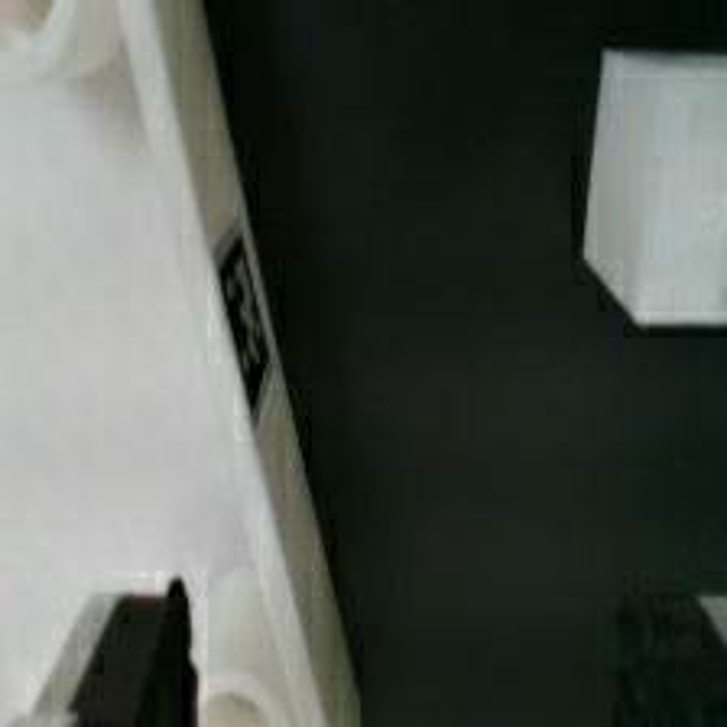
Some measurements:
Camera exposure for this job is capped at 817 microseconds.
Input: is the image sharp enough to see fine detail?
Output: No, it's soft and blurry with visible compression artifacts.
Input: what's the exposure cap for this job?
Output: The exposure cap is 817 microseconds.
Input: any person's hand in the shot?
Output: No, none visible.
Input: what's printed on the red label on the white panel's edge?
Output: The label on the panel's edge isn't red, it's a black and white square-pattern marker.
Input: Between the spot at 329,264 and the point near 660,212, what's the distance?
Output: My estimate is 0.078 m.
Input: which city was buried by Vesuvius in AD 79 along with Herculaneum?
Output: Pompeii
